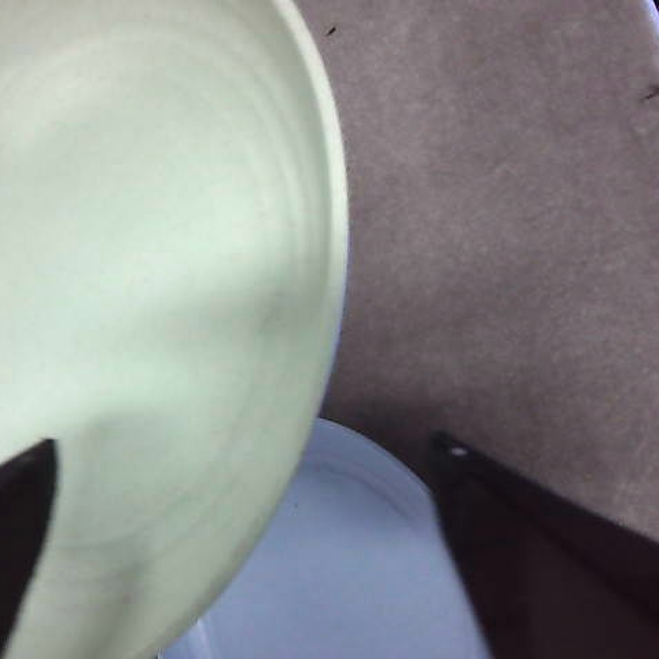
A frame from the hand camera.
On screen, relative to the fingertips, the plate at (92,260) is higher.
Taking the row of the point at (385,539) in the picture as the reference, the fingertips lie above it.
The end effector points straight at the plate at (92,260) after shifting 0.042 m left and 0.029 m up.
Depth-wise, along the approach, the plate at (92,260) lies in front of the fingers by 0.057 m.
